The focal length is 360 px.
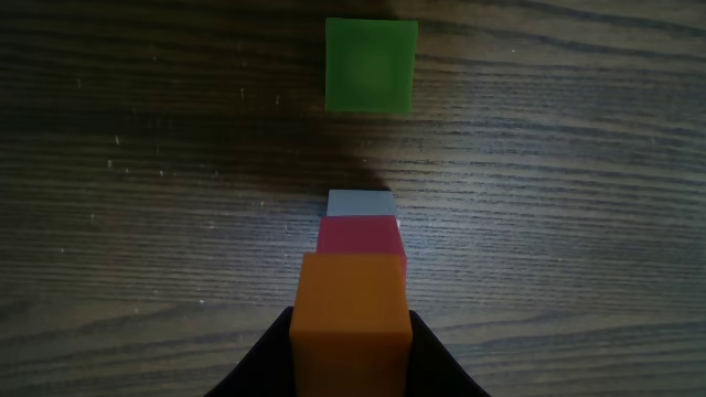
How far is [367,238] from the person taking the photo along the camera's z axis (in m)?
0.11

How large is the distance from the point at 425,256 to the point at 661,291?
0.12m

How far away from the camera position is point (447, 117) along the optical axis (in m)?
0.14

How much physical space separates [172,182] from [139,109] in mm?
31

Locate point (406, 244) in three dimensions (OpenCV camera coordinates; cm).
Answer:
(2.7, 2.0, 16.0)

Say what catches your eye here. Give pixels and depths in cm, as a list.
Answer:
- orange cube (352,314): 7.8 cm
- grey cube (361,203): 14.1 cm
- red cube (362,236): 11.5 cm
- green cube (371,64): 10.5 cm

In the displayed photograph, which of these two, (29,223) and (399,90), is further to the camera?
(29,223)

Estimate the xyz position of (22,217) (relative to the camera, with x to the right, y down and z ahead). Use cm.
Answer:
(-14.0, 0.8, 15.4)

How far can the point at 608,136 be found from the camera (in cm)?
14.1

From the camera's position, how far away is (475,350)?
185 mm

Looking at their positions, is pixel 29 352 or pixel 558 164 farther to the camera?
pixel 29 352

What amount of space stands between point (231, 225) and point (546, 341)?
168 millimetres

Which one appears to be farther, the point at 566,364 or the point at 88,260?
the point at 566,364

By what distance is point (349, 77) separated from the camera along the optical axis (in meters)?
0.11

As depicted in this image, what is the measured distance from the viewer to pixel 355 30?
0.334 feet

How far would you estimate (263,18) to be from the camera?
0.12 meters

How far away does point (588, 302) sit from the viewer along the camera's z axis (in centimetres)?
17.3

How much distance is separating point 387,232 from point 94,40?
0.12 metres
